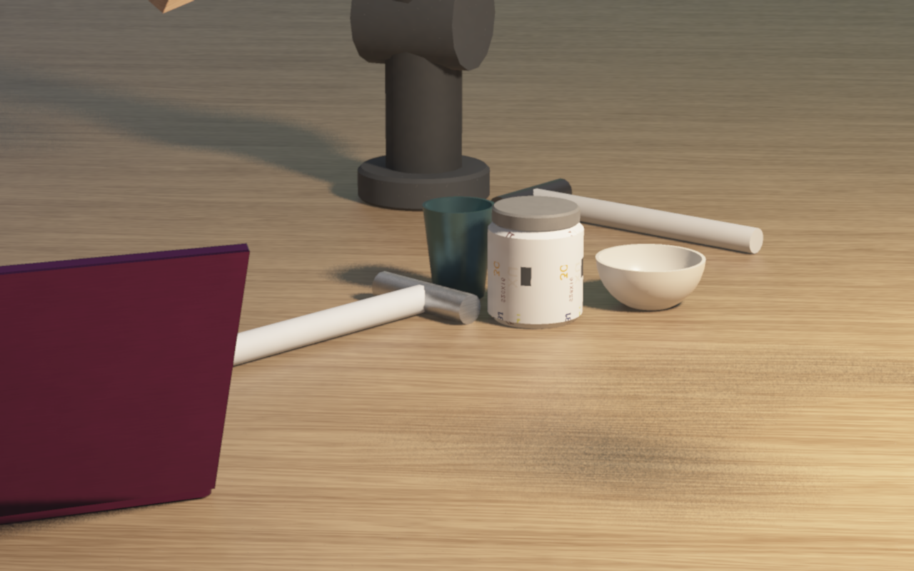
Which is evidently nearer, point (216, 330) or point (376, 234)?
point (216, 330)

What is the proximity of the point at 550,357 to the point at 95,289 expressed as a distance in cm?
57.4

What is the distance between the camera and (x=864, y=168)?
2.576m

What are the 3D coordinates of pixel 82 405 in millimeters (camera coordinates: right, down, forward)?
(-242, 78, 1460)

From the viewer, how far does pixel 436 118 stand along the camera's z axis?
2376 mm

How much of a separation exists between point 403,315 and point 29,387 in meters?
0.589

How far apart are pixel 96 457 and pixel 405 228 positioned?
0.847m

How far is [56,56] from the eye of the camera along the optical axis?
3.300m

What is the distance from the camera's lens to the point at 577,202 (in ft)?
7.611

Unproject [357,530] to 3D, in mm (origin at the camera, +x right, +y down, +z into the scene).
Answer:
(-66, 163, 1503)

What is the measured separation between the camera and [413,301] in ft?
6.487

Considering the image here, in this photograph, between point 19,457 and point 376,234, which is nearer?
point 19,457

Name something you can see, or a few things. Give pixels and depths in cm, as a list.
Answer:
- hammer (360,315): 193.3 cm
- cup (458,242): 201.7 cm

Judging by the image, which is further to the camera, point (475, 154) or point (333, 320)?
point (475, 154)

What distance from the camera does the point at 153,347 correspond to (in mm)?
1444

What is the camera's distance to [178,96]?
2.998 m

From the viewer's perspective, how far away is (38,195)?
2.442 meters

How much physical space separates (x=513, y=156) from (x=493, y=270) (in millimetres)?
691
